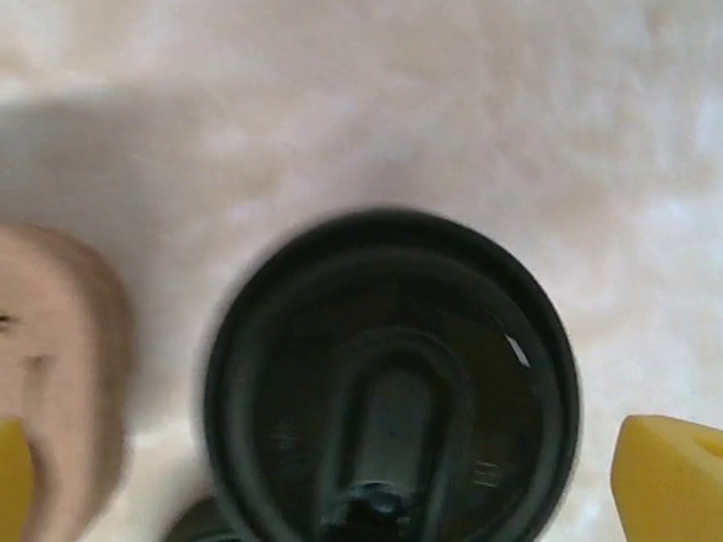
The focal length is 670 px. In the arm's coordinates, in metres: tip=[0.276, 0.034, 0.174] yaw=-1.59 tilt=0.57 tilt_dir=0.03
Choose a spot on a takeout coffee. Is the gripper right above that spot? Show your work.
Takeout coffee: pixel (389, 406)
Where the gripper would land: (327, 389)
Error right in the picture ~ 0.014 m
Error up in the picture ~ -0.004 m
Picture right, in the arm's axes = (cos(yaw), sin(yaw)) = (cos(-1.59), sin(-1.59)) = (-0.019, -1.000)
Picture up, in the arm's axes = (-sin(yaw), cos(yaw)) = (1.000, -0.019)
Move = error right * picture right + error up * picture up = 0.014 * (-0.019, -1.000) + (-0.004) * (1.000, -0.019) = (-0.004, -0.014) m
New position = tip + move = (0.276, 0.034) + (-0.004, -0.014) = (0.272, 0.020) m
Distance to move = sqrt((-0.004)**2 + (-0.014)**2) = 0.015 m
Lined up (within 0.02 m)? 0.015 < 0.02, so yes
